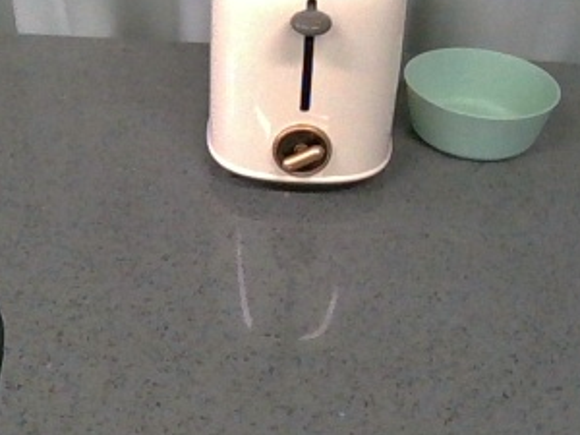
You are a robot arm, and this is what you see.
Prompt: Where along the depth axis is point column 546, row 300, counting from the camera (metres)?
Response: 0.477

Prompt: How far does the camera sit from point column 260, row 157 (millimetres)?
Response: 533

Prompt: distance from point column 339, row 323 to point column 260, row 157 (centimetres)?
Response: 13.9

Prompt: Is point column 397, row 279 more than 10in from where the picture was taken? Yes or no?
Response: yes

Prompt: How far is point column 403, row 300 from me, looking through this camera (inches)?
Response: 18.5

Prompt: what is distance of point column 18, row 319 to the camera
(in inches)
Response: 17.3

